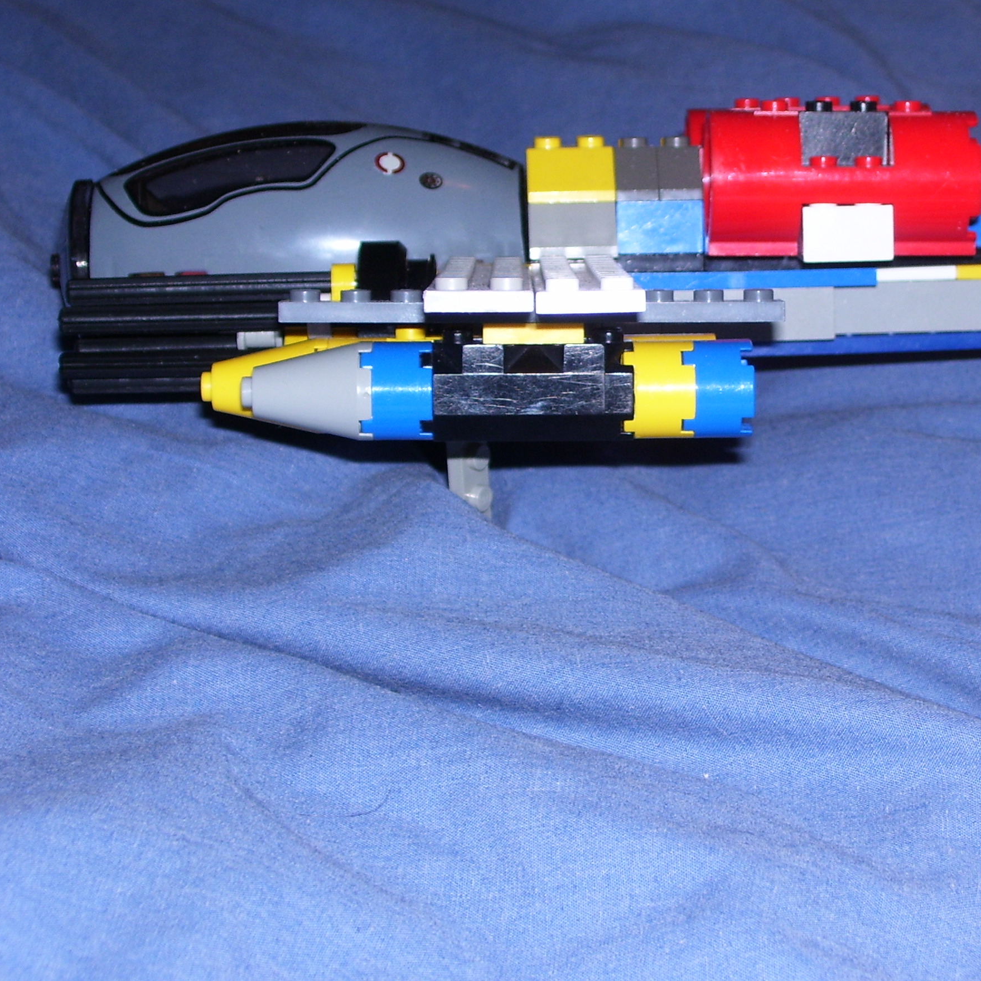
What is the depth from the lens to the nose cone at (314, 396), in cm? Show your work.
Opposite edges: (241, 388), (371, 389)
Physical size across the view ≈ 2.1 cm
Apparent size = √((371 − 241)² + (389 − 388)²) = 130 px
Focal length ≈ 2900 px
Depth = focal length × physical size / apparent size = 2900 × 2.1 / 130 = 46.8 cm
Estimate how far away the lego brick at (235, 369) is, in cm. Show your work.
Opposite edges: (200, 387), (356, 343)
Physical size across the view ≈ 2.7 cm
Apparent size = √((356 − 200)² + (387 − 343)²) = 162 px
Depth = focal length × physical size / apparent size = 2900 × 2.7 / 162 = 48.3 cm
